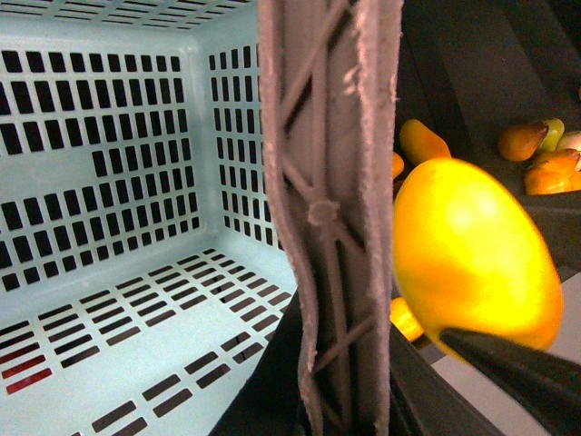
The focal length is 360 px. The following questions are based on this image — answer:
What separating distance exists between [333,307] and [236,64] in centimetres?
26.3

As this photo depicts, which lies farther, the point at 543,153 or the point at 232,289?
the point at 543,153

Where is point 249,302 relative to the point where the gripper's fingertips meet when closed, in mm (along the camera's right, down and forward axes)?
(-43, 45, 197)

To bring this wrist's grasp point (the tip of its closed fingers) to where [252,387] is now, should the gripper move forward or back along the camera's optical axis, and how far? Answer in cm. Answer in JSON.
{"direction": "back", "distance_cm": 3.8}

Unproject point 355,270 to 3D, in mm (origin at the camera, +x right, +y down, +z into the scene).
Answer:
(13, 9, 70)

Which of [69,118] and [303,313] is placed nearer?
[303,313]

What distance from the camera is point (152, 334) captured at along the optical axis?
27.2cm

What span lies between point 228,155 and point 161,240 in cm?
10.5

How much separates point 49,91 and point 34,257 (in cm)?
12.9

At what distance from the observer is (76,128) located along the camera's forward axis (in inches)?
10.97

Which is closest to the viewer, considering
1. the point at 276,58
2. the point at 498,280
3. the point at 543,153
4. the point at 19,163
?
the point at 276,58

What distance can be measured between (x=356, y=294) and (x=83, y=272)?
310 millimetres

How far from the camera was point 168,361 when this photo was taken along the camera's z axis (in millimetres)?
253

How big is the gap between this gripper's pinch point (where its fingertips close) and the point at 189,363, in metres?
0.19

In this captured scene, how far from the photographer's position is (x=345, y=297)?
0.232ft

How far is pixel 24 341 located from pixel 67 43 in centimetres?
22.2

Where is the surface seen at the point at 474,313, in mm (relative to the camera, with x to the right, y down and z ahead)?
(80, 40, 158)

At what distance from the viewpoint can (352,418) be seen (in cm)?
7.2

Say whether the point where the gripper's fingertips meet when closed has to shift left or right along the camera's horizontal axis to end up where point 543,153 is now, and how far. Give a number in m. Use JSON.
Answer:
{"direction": "right", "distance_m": 0.551}

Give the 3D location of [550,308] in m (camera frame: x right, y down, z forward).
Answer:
(0.111, 0.037, 0.153)

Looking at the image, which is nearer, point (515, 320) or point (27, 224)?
point (515, 320)

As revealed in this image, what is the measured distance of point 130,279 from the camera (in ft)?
1.10

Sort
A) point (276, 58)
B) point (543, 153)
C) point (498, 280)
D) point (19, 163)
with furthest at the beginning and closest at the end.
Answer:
point (543, 153) > point (19, 163) > point (498, 280) > point (276, 58)

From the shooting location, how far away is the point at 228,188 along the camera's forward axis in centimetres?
35.1

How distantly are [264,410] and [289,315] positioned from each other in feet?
0.08

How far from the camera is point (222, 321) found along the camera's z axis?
28.3 cm

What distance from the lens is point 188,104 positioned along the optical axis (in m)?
0.33
